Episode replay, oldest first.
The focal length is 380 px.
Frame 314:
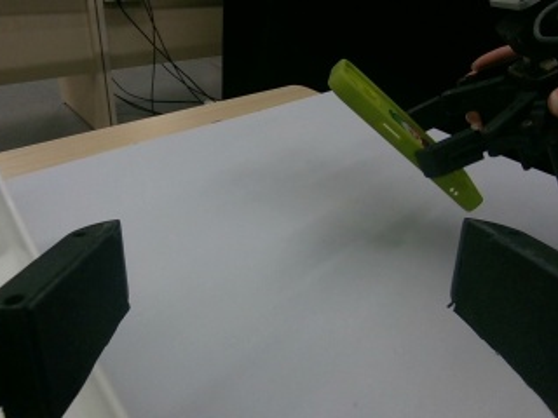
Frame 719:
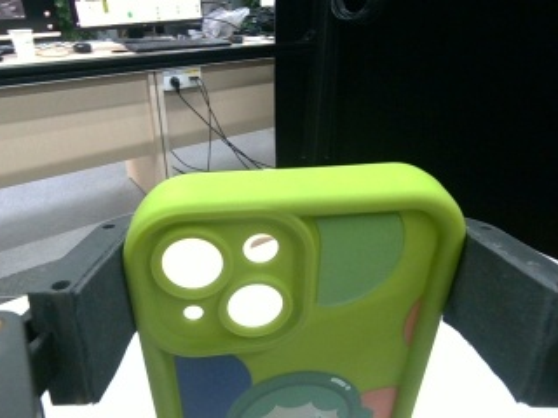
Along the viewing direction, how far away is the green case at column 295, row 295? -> Close to 8.8 centimetres.
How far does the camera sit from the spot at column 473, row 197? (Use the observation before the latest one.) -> Around 29.7 centimetres.
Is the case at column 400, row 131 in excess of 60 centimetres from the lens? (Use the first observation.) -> No
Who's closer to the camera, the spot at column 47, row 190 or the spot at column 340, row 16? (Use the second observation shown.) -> The spot at column 340, row 16 is the nearer one.
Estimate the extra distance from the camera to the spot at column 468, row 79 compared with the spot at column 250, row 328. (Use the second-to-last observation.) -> 7.5 centimetres more distance.
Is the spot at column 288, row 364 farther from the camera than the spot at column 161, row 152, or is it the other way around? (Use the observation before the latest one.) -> the spot at column 161, row 152
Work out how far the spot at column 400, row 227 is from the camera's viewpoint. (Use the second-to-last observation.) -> That's 38.2 centimetres.
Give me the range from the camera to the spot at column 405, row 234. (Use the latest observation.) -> Maybe 8.7 centimetres.
